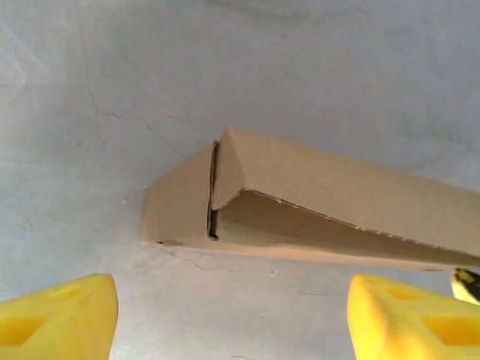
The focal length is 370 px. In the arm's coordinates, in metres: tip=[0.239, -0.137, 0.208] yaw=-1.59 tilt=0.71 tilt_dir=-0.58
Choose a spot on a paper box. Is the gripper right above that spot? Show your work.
Paper box: pixel (330, 201)
Spot straight below the gripper: (119, 237)
Offset right in the image ≈ 0.062 m
Offset up in the image ≈ 0.023 m
Image right, in the arm's axes = (cos(yaw), sin(yaw)) = (cos(-1.59), sin(-1.59)) = (-0.019, -1.000)
Image up, in the arm's axes = (-sin(yaw), cos(yaw)) = (1.000, -0.019)
Move = offset right × image right + offset up × image up = 0.062 × (-0.019, -1.000) + 0.023 × (1.000, -0.019) = (0.022, -0.062) m
New position = tip + move = (0.239, -0.137) + (0.022, -0.062) = (0.261, -0.199) m
Length of the move = √(0.022² + (-0.062)²) = 0.066 m
Lined up (within 0.02 m)? 0.066 ≥ 0.02, so no
